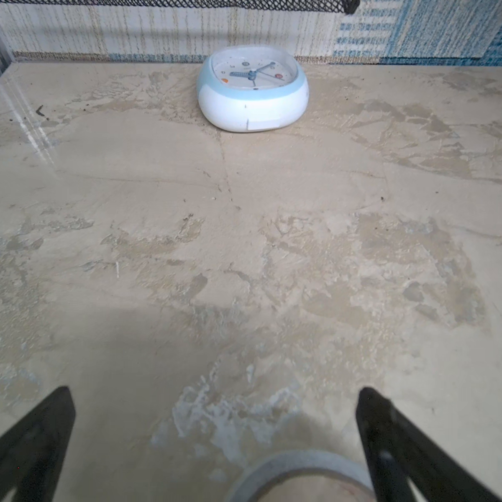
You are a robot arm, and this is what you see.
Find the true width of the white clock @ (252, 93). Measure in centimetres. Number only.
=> 10.0
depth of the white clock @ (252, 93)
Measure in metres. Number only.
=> 0.246
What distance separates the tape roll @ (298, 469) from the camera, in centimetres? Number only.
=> 12.0
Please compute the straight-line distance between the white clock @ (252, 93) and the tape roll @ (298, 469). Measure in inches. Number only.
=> 9.8
